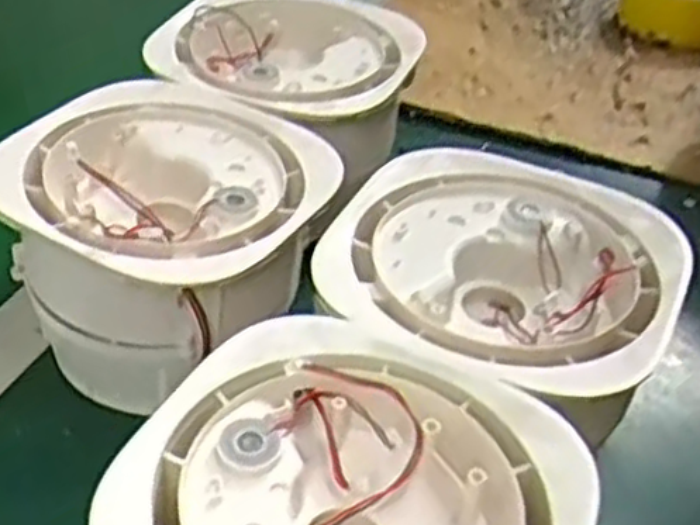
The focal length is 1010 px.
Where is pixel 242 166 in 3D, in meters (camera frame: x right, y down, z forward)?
(-0.050, -0.044, 0.465)

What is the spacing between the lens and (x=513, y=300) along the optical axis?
1.465 ft

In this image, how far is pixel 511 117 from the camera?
2.397ft

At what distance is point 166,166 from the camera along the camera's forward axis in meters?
0.468

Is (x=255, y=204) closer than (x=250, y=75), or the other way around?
(x=255, y=204)

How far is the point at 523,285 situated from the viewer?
1.463 feet

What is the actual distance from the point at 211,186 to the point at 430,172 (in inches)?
3.99

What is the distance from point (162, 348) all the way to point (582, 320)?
17.2 centimetres

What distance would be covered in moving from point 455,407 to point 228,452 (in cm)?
8.0

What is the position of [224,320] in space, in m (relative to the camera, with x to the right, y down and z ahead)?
(-0.053, 0.024, 0.422)

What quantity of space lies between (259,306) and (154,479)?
137 mm

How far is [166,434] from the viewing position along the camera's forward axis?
33.0 cm

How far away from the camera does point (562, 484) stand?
326 mm

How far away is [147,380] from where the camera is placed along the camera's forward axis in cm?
44.0

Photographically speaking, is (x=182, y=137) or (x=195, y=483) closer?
(x=195, y=483)

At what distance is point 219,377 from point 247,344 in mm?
20

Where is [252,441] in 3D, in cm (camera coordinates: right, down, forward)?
(-3.2, 5.8, 32.8)

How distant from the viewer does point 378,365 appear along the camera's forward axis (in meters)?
0.366

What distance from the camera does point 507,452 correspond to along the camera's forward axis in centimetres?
34.4

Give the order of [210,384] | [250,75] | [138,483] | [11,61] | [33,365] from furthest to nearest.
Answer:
1. [11,61]
2. [250,75]
3. [33,365]
4. [210,384]
5. [138,483]

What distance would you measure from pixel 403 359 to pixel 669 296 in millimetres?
122

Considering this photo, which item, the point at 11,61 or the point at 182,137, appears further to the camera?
the point at 11,61

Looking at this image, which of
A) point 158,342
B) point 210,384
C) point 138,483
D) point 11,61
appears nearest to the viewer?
point 138,483
